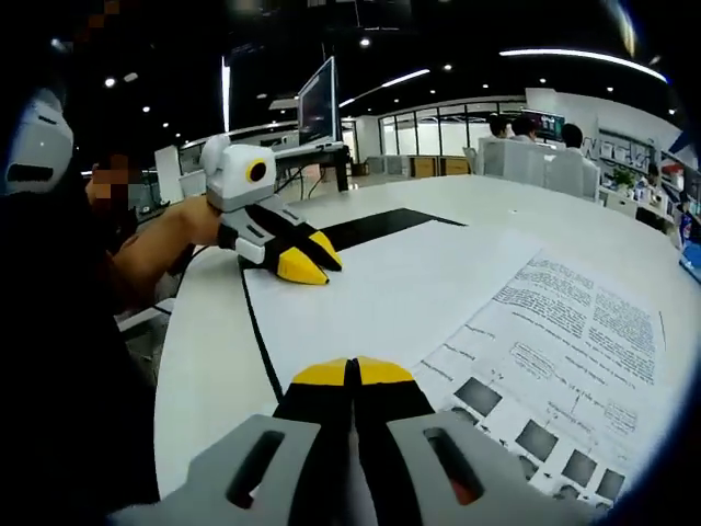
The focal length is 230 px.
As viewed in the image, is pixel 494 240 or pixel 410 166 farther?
pixel 410 166

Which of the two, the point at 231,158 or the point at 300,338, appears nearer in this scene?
the point at 300,338

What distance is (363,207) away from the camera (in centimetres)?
49.5

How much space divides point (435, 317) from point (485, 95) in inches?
240.12

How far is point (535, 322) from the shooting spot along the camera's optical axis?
0.115m

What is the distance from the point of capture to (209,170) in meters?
0.194

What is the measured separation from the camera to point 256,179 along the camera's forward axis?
22.1 centimetres

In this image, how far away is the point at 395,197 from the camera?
558 mm

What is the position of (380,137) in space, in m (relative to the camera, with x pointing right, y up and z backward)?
(0.768, 3.236, -5.489)

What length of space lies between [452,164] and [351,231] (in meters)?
5.657

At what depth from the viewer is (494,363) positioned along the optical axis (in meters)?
0.098

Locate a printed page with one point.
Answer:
(559, 351)

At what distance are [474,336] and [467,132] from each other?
20.043 ft

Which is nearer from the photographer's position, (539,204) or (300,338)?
(300,338)

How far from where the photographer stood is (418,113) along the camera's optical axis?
4.970 m

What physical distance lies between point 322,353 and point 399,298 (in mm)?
78

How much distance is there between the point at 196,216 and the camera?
0.724ft

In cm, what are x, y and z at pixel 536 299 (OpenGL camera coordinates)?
(14.3, -3.2, -13.4)
